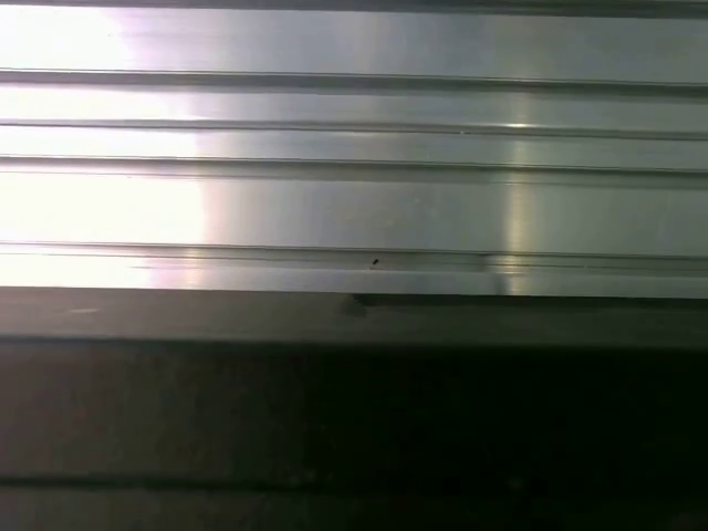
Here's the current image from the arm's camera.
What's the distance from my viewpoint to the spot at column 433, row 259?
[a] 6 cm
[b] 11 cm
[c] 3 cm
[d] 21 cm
[d] 21 cm
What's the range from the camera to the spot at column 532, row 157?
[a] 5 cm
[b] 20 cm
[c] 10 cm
[b] 20 cm
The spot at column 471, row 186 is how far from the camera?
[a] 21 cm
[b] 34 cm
[a] 21 cm
